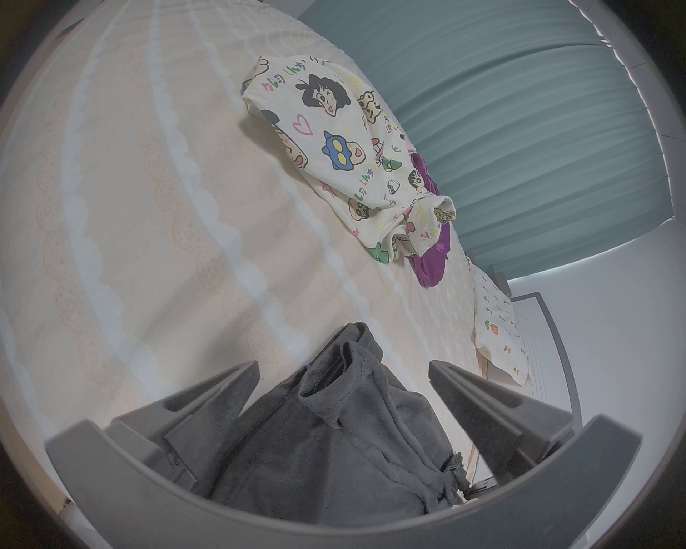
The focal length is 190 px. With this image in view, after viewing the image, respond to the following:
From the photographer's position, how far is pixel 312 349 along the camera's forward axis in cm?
13.2

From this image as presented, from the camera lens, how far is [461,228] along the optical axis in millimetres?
1330

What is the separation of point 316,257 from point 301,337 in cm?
6.7

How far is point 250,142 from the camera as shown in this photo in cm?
13.3

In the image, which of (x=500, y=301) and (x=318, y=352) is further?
(x=500, y=301)

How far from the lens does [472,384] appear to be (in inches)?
2.30

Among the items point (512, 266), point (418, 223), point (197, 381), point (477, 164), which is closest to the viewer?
point (197, 381)

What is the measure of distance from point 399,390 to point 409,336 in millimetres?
95

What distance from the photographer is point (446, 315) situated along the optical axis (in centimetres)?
39.9

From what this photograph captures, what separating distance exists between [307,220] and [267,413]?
0.482ft

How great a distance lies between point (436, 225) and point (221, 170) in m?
0.212

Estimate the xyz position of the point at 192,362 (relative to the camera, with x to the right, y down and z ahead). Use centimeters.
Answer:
(-7.7, 4.5, 7.4)

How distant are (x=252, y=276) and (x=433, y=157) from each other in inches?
61.18

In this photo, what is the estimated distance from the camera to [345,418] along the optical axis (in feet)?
0.344

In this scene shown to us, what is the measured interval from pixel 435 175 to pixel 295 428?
1.597 metres

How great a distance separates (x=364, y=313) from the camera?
18.6cm

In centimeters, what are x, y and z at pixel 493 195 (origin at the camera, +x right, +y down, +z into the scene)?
(112.0, -58.4, 107.4)

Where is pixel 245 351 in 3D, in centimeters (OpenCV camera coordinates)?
(-5.7, 4.6, 9.8)

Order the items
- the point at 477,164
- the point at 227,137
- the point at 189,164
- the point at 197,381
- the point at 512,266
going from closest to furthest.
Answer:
the point at 197,381 → the point at 189,164 → the point at 227,137 → the point at 477,164 → the point at 512,266

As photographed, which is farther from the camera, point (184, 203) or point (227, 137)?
point (227, 137)

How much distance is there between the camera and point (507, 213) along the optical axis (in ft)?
3.515

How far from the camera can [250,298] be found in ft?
0.354
